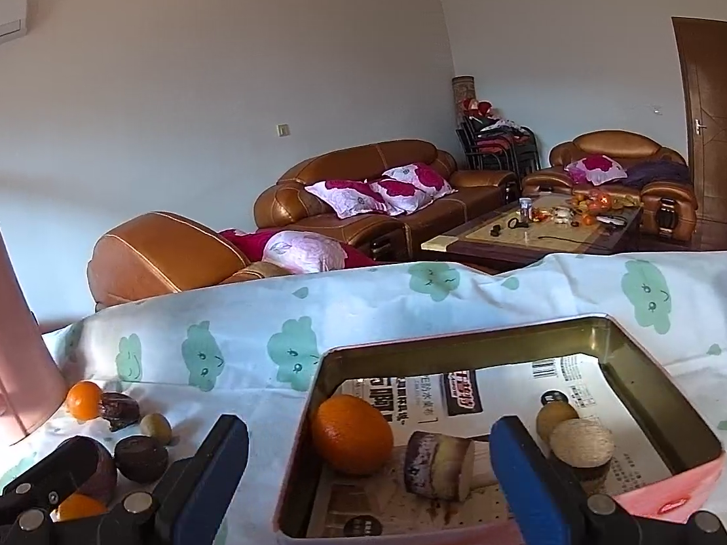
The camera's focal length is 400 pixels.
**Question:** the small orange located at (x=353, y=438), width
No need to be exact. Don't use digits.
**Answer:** Forty-six millimetres

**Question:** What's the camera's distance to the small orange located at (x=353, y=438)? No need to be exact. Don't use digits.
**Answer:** One hundred ninety-seven millimetres

